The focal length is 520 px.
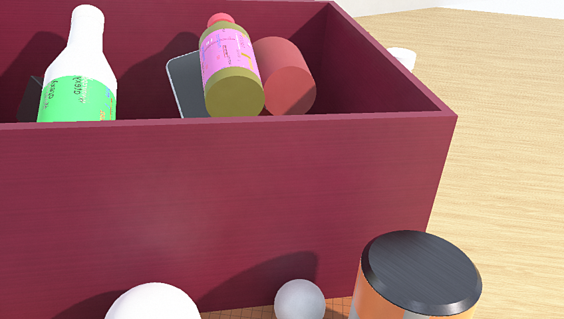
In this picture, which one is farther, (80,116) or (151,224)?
(80,116)

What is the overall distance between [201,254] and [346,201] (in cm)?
11.4

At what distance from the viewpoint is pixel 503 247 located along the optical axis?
1847 mm

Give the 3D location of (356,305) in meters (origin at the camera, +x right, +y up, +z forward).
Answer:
(0.047, -0.093, 0.331)

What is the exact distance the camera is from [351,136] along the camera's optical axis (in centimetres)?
35.6

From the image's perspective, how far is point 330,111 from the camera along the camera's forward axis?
2.023 feet

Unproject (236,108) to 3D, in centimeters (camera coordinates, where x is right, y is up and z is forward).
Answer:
(-4.0, 4.5, 46.2)

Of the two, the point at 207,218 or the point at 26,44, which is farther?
the point at 26,44

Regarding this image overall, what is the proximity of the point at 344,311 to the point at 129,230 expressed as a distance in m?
0.187

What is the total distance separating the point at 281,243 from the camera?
15.52 inches

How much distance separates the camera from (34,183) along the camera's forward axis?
1.063ft

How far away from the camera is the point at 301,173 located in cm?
36.4

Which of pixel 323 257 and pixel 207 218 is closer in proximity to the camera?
pixel 207 218

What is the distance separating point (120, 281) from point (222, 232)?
3.27 inches

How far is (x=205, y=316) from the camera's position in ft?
1.354

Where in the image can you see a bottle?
(229, 70)

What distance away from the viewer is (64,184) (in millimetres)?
329

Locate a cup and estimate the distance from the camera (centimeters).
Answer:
(284, 76), 50.2 centimeters

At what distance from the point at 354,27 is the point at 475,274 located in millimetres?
300
